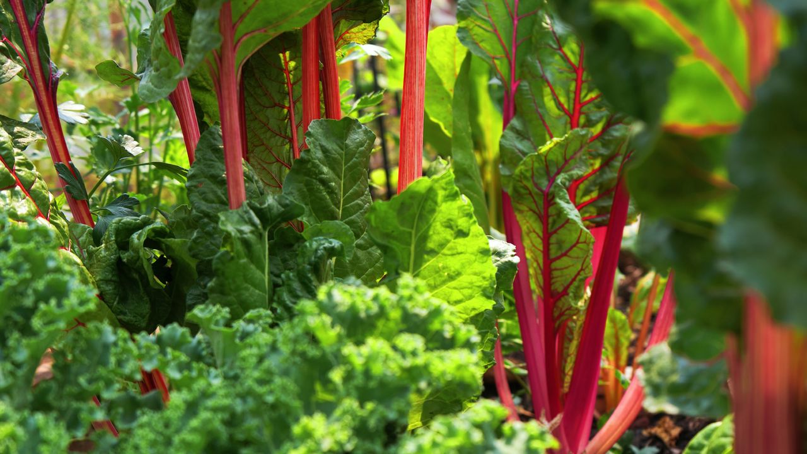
How long is the red chard stem at (596, 329), as best you can tell?
A: 198 mm
B: 318 mm
C: 510 mm
D: 123 mm
-> B
At what distance from the camera does the pink chard stalk at (182, 92) appear?
A: 468 mm
B: 1454 mm
C: 996 mm
D: 682 mm
-> C
Find the true width of the pink chard stalk at (182, 92).
-> 22 mm
